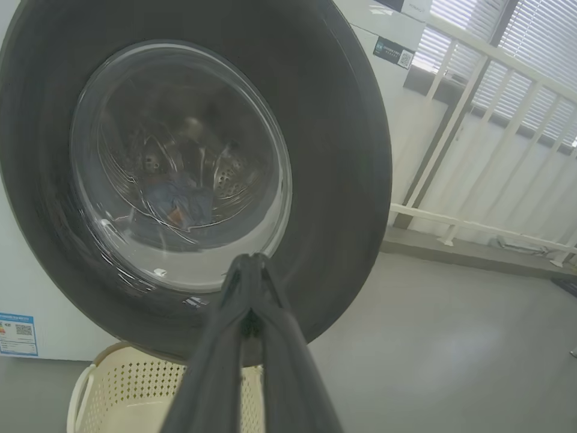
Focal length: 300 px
please estimate depth for the point at [6, 304]
(in inches) Answer in a sentence.

It's roughly 16.9 in from the lens.

I need to know which of the white railing at [506, 144] and the basket at [127, 385] is farther from the camera. Answer in a sentence.

The white railing is more distant.

Please report the distance between the lens and the point at [456, 118]. (in inches) Tell me briefly.

Maybe 61.2 in.

What's the distance to the point at [361, 17] from the camera position in inches? Answer in a sentence.

Its depth is about 15.1 in.

Estimate the distance from the camera to the point at [330, 263]. (in inches) Tell me briefly.

About 12.0 in.

The point at [323, 310] or the point at [435, 319]: which one is farther away from the camera? Tell me briefly.

Probably the point at [435, 319].

For this image, determine the depth of the point at [435, 220]. (in inches) Answer in a sentence.

It's 72.8 in away.

